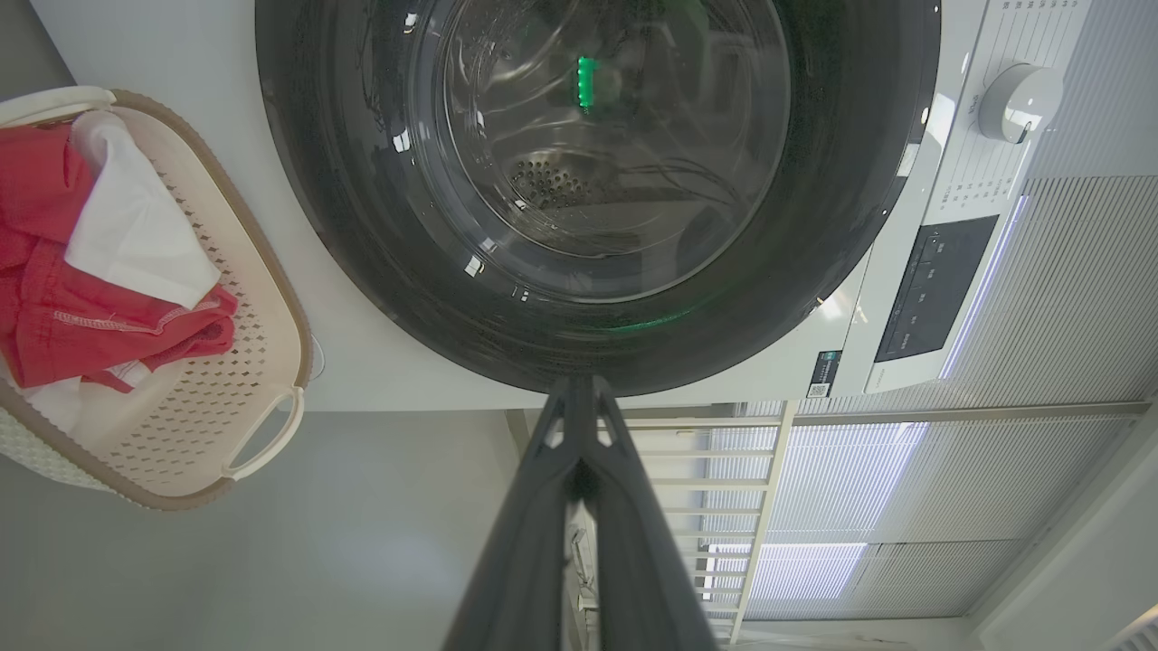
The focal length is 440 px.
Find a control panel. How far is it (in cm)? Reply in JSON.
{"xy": [932, 290], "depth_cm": 54.4}
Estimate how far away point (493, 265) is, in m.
0.46
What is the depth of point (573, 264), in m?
0.47
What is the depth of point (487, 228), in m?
0.44
